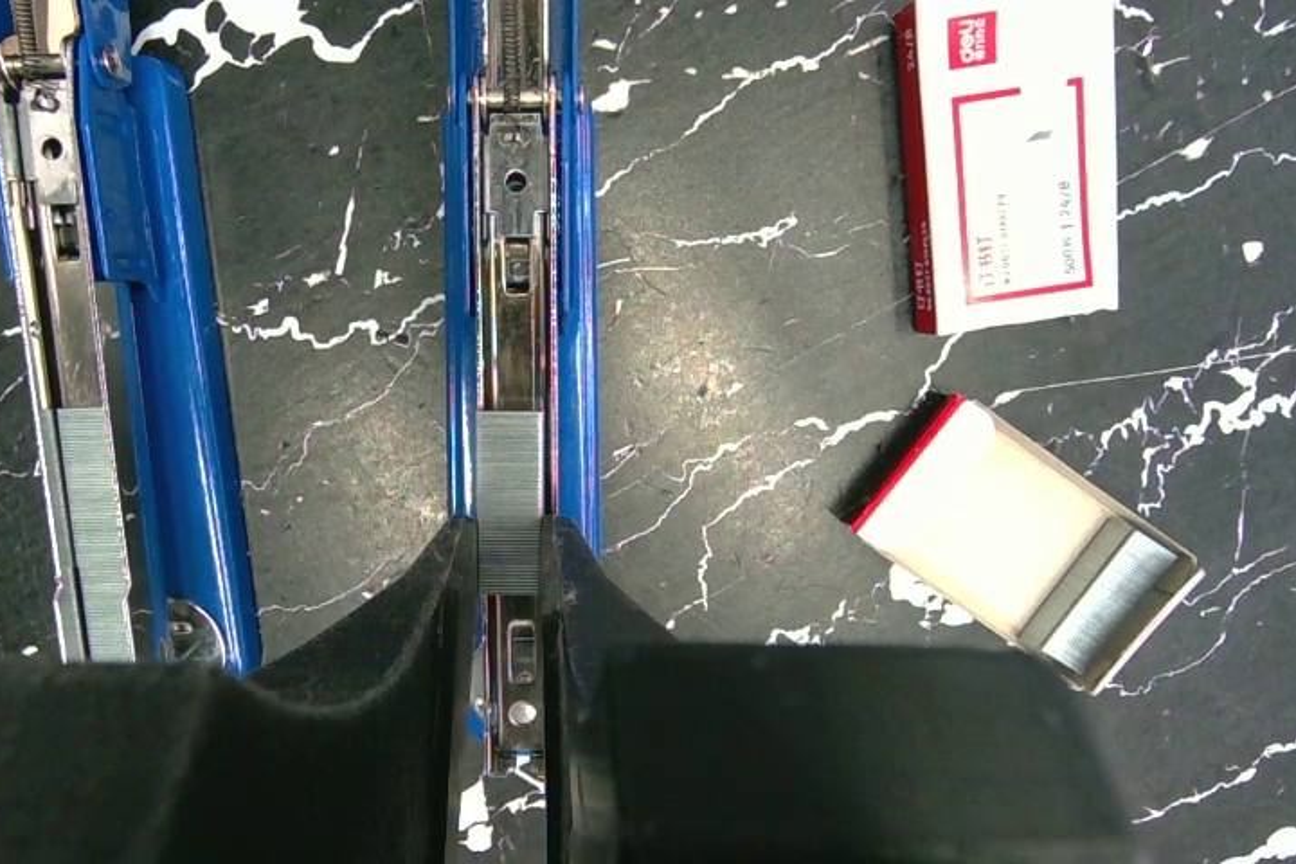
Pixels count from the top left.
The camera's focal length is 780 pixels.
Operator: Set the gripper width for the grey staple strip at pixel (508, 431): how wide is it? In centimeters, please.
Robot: About 1.3 cm.
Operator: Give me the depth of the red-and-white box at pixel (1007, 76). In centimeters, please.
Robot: About 15.7 cm.
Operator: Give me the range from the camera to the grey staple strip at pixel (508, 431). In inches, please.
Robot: About 5.8 in.
